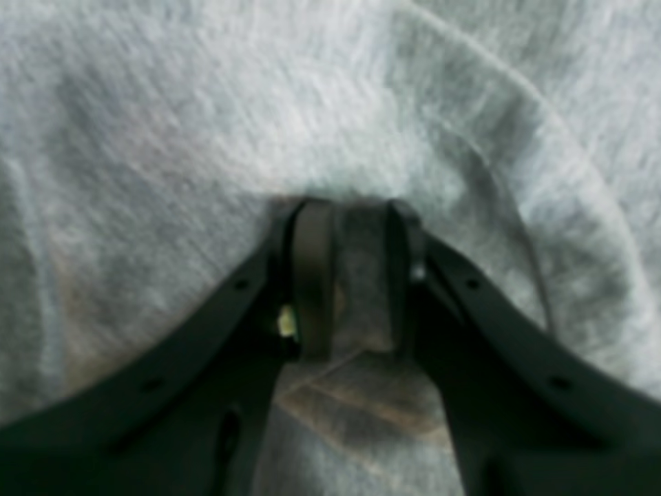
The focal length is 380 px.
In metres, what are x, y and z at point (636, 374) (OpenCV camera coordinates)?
(0.083, 0.034, 0.096)

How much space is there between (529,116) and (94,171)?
0.413 feet

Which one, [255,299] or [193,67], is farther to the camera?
[193,67]

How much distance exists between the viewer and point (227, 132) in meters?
0.113

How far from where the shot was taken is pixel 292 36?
114mm

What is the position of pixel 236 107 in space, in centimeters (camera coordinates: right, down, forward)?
(-2.8, -4.2, 11.6)

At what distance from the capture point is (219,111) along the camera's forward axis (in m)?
0.114

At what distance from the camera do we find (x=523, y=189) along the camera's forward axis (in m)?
0.108

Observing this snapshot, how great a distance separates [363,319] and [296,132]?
0.060 m

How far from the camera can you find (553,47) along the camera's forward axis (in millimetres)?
108

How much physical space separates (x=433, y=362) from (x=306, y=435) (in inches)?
2.30

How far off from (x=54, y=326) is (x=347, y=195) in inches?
3.78

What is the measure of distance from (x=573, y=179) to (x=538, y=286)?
3.3 centimetres

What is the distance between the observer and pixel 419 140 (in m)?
0.115

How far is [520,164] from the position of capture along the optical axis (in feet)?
0.355

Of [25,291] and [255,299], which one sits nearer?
[255,299]

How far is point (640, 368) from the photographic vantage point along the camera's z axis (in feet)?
0.315

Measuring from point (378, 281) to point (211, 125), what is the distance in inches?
2.59

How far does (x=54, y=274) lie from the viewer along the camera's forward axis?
116 millimetres

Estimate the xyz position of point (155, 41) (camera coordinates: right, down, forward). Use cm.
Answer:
(-5.1, -6.1, 11.4)
